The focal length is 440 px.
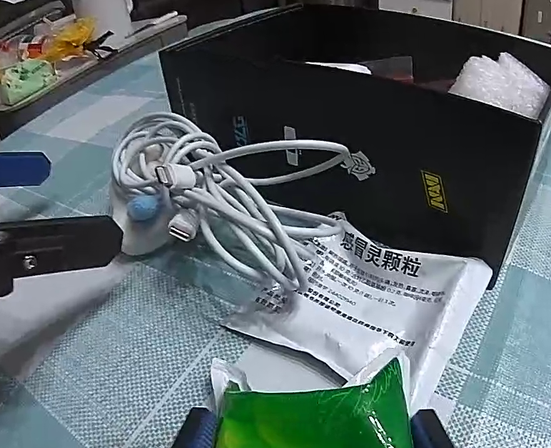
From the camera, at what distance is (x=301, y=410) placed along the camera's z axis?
104 mm

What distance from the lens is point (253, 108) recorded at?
0.188 metres

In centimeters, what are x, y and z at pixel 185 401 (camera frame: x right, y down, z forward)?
(-3.1, 5.8, 13.6)

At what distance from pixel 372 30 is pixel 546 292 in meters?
0.184

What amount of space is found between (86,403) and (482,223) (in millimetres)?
158

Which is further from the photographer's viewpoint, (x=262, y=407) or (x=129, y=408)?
(x=129, y=408)

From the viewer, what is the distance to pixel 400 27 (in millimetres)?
237

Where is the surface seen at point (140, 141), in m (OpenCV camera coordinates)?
(-0.063, -0.040, 0.198)

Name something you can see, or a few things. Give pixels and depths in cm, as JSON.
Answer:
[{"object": "black box", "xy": [368, 148], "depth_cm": 16.1}]

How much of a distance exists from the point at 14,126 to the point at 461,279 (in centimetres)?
95.2

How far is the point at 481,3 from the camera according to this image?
1.552 meters

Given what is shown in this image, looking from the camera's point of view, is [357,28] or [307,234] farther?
[357,28]

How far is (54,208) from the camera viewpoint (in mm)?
245

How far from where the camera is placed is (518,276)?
16.2 cm

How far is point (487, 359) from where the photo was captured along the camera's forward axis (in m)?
0.134

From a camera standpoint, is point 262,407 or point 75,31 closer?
point 262,407

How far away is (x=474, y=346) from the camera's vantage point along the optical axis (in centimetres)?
13.9

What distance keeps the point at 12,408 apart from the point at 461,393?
16.8cm
